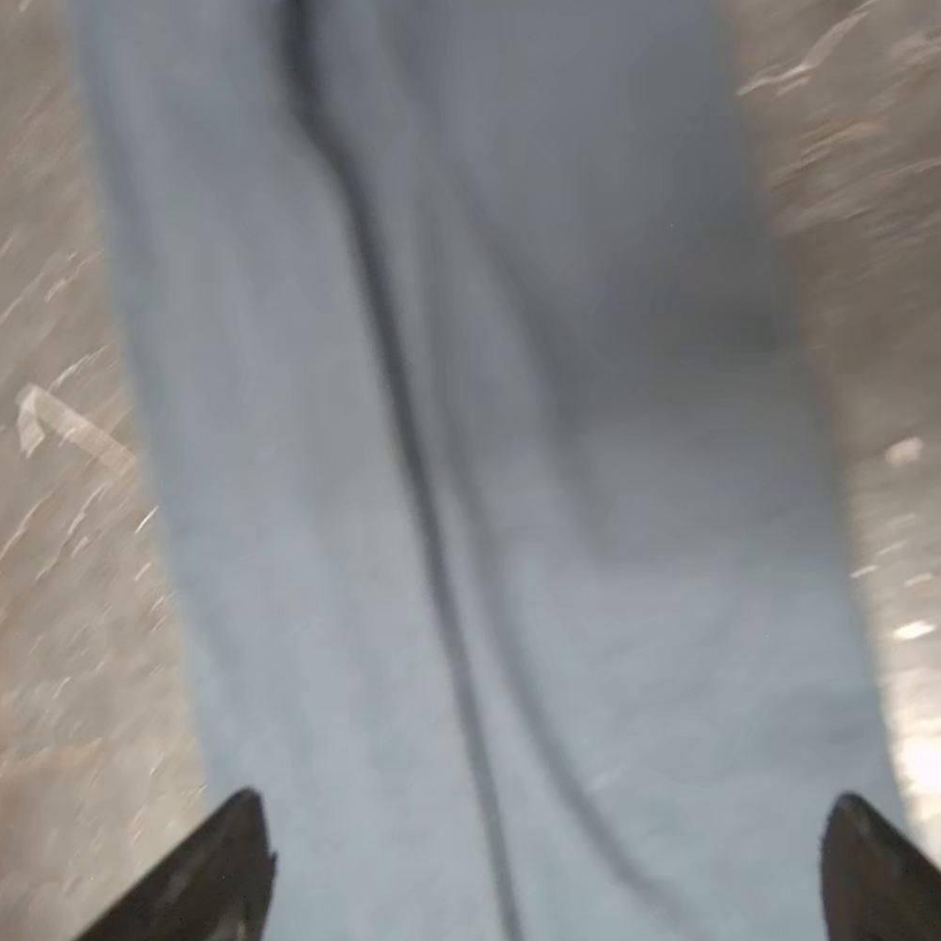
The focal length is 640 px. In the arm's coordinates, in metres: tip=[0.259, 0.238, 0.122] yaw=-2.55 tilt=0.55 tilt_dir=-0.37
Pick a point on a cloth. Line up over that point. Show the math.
Cloth: pixel (528, 667)
Where the gripper would land: (661, 618)
Error right in the image ≈ -0.044 m
Error up in the image ≈ -0.020 m
Image right, in the arm's axes = (cos(yaw), sin(yaw)) = (cos(-2.55), sin(-2.55)) = (-0.830, -0.558)
Image up, in the arm's axes = (-sin(yaw), cos(yaw)) = (0.558, -0.830)
Move = error right · image right + error up · image up = -0.044 · (-0.830, -0.558) + (-0.020) · (0.558, -0.830) = (0.025, 0.041) m
New position = tip + move = (0.259, 0.238) + (0.025, 0.041) = (0.284, 0.279) m
Length of the move = √(0.025² + 0.041²) = 0.048 m
Already lined up (within 0.02 m)? 0.048 ≥ 0.02, so no
